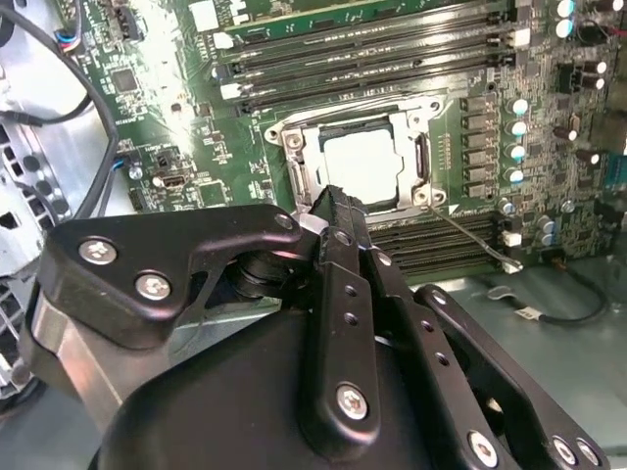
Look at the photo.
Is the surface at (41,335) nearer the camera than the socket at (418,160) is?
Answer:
Yes
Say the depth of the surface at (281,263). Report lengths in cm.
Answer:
Somewhere near 11.0 cm.
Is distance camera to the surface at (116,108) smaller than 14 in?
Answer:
Yes
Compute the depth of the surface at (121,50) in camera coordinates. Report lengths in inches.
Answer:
The camera is 8.2 in from the surface at (121,50).
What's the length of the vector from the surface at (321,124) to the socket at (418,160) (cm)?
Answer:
About 6.1 cm.
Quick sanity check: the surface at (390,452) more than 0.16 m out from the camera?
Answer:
No
